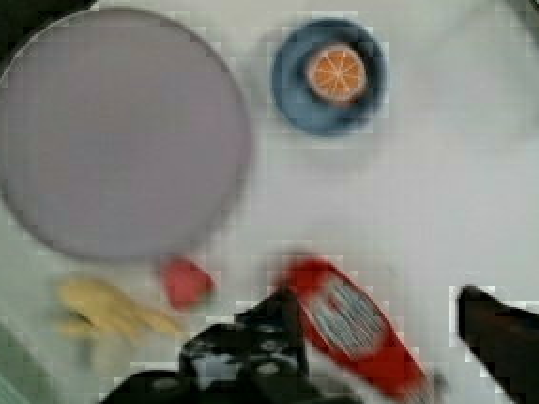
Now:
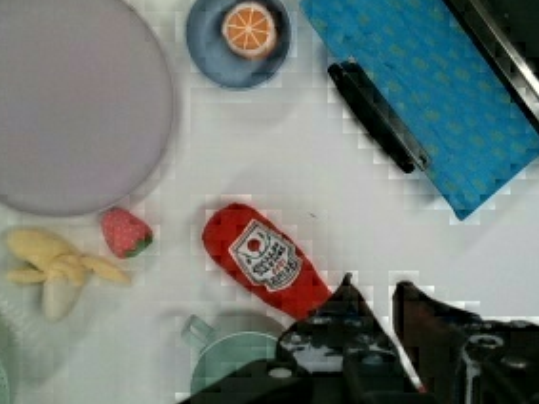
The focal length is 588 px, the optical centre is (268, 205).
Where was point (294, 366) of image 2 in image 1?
on the gripper
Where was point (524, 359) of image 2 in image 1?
on the gripper
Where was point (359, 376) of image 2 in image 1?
on the gripper
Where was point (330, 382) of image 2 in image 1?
on the gripper
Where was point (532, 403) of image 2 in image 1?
on the gripper
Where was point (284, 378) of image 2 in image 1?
on the gripper
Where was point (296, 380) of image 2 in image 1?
on the gripper
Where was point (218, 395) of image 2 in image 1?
on the gripper
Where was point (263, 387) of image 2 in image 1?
on the gripper
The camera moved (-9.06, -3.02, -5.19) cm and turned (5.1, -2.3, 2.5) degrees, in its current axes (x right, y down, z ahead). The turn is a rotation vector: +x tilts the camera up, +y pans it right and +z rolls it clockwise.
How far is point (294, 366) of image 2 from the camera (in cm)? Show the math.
Same point in image 1: it moves with the camera, so can't triangulate
Estimated depth ~ 11.2 cm
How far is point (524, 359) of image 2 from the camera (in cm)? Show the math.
Same point in image 1: it moves with the camera, so can't triangulate
Estimated depth ~ 11.8 cm
